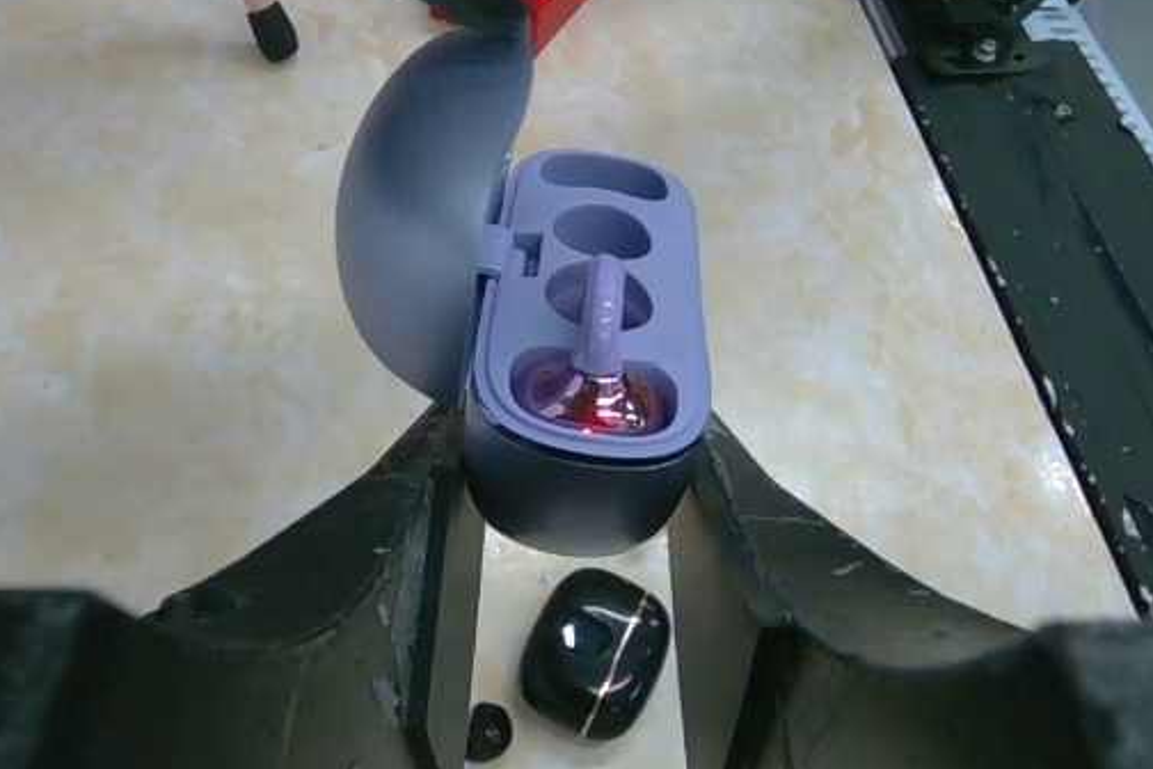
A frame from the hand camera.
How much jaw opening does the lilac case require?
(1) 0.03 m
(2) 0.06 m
(2)
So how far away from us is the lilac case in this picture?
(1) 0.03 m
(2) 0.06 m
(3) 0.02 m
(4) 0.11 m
(4)
